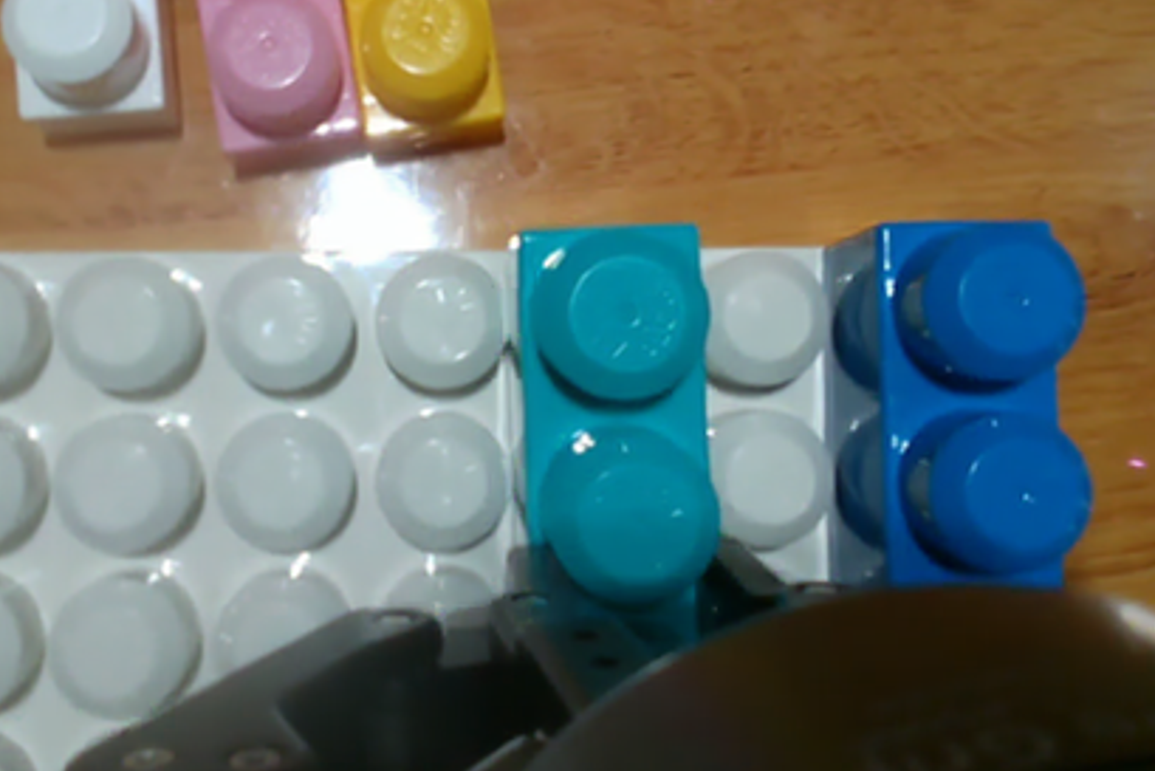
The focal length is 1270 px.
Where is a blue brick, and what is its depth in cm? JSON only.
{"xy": [955, 289], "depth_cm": 19.4}
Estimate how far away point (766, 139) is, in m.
0.294
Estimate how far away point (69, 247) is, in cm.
29.3
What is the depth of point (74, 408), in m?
0.241
